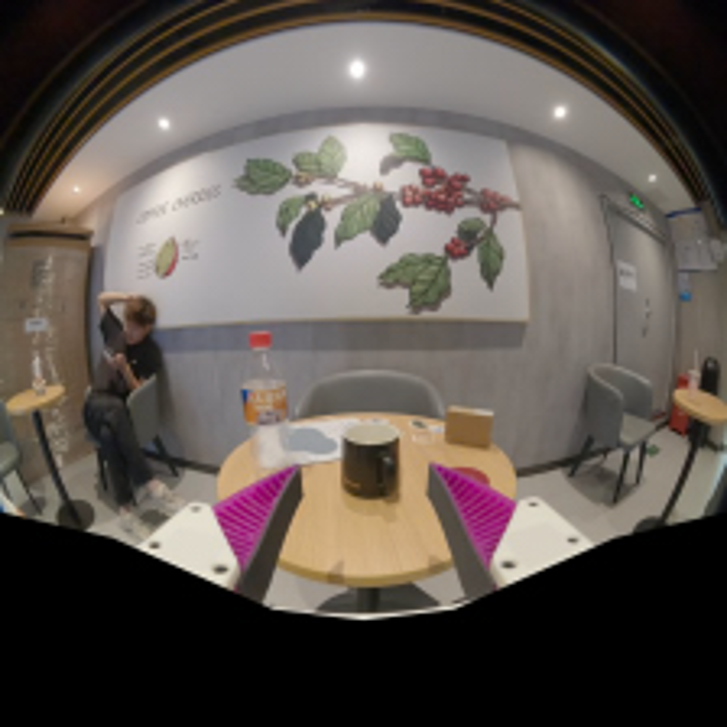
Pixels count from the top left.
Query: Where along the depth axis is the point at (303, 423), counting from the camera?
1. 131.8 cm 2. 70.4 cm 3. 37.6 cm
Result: 2.
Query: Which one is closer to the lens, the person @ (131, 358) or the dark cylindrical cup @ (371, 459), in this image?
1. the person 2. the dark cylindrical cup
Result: 2.
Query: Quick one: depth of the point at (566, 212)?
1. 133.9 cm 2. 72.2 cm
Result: 1.
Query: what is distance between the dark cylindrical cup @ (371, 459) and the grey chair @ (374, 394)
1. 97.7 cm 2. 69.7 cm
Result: 1.
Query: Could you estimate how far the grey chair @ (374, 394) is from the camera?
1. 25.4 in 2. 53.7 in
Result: 2.
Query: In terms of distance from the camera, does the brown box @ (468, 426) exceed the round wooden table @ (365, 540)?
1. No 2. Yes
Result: 2.
